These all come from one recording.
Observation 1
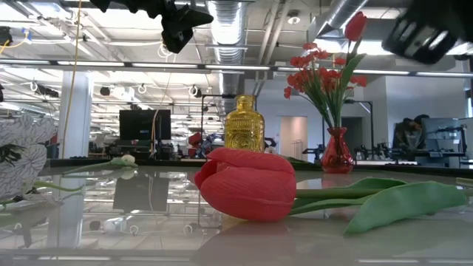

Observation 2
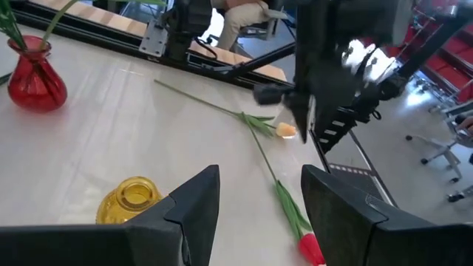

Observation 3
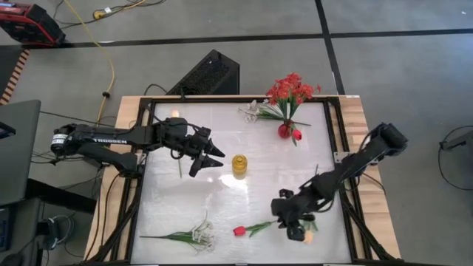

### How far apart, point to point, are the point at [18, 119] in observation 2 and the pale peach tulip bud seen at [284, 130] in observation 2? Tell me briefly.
Around 48.1 cm, point to point.

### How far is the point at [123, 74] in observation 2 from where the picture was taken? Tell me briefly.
About 50.6 cm.

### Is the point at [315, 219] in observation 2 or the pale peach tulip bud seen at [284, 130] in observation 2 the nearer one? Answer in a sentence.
The nearer one is the point at [315, 219] in observation 2.

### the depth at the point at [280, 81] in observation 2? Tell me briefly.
75.3 cm.

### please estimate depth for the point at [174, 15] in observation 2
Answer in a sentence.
The camera is 51.9 cm from the point at [174, 15] in observation 2.

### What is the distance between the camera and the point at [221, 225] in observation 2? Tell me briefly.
36.3 cm.

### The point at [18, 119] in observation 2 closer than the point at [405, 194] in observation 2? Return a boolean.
true

